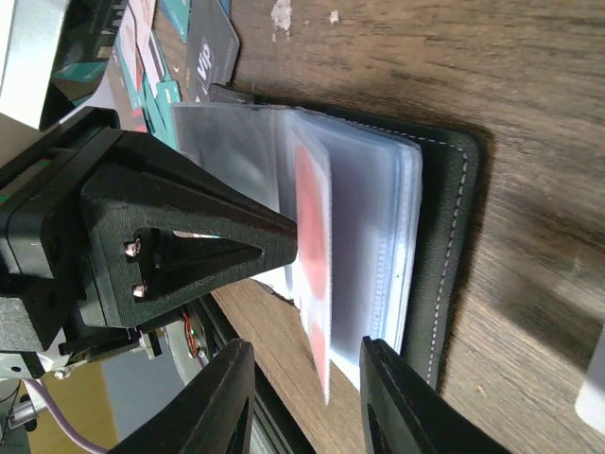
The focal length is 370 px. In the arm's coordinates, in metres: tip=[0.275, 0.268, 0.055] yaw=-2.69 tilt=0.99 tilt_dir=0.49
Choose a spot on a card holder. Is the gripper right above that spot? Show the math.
Card holder: at (452, 153)
Going straight down, the gripper lands at: (399, 313)
Gap right in the image ≈ 0.003 m
Gap up in the image ≈ 0.048 m
Image right, in the arm's axes = (cos(yaw), sin(yaw)) = (cos(-2.69), sin(-2.69)) = (-0.900, -0.436)
Image up, in the arm's axes = (-sin(yaw), cos(yaw)) = (0.436, -0.900)
Move = gap right × image right + gap up × image up = 0.003 × (-0.900, -0.436) + 0.048 × (0.436, -0.900) = (0.018, -0.045) m
Target = tip + move = (0.275, 0.268) + (0.018, -0.045) = (0.293, 0.223) m
Length of the move = √(0.018² + (-0.045)²) = 0.048 m
Lined up (within 0.02 m)? 0.048 ≥ 0.02, so no
